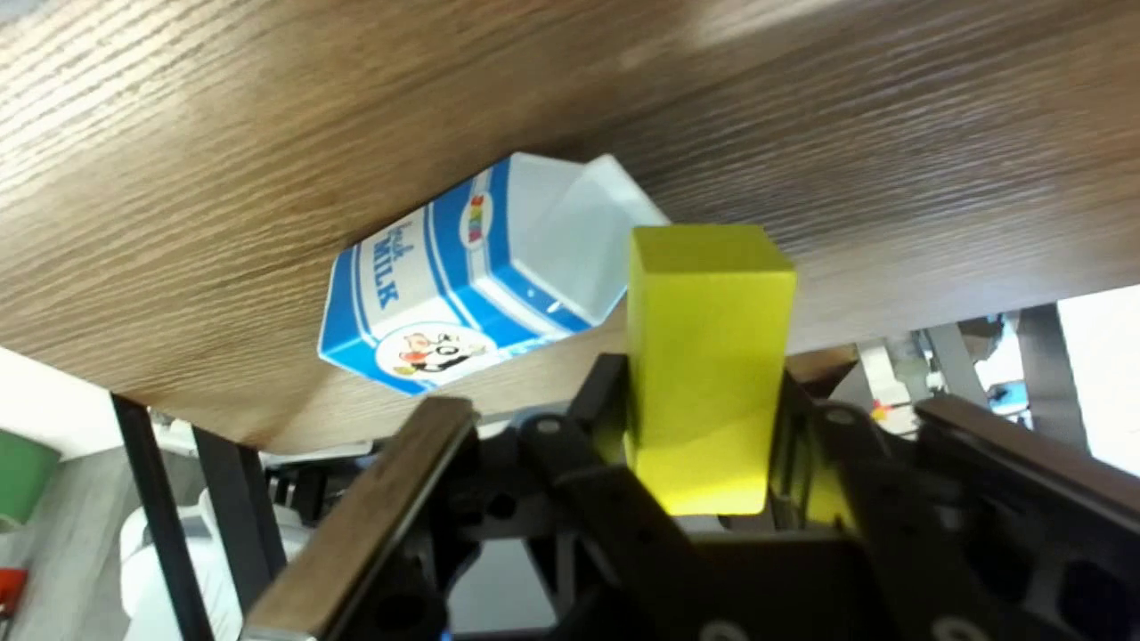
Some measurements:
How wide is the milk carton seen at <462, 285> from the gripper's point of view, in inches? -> I'd say 2.0 inches.
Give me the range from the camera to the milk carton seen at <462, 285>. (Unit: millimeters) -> Around 167 millimeters.
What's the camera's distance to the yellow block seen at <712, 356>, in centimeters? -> The depth is 13.5 centimeters.
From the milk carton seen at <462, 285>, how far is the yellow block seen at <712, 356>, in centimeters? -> Straight line: 6.7 centimeters.
